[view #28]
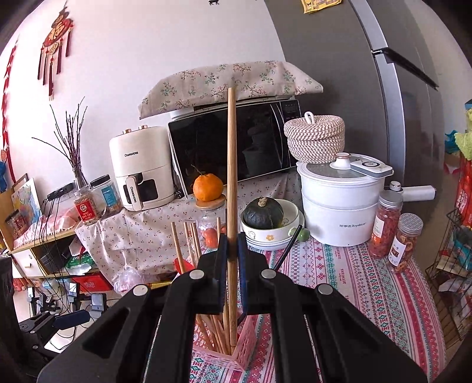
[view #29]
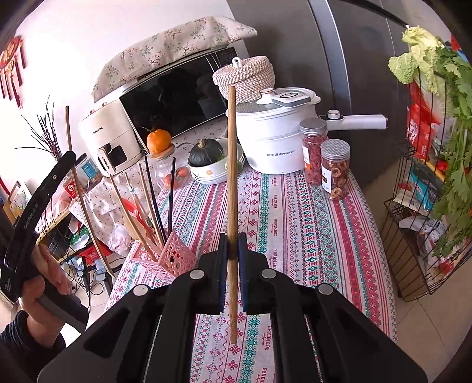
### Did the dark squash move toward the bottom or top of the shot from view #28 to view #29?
Top.

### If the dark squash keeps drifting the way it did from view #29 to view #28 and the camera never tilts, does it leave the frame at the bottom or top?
Bottom.

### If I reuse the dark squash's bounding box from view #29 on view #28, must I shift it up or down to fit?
Down.

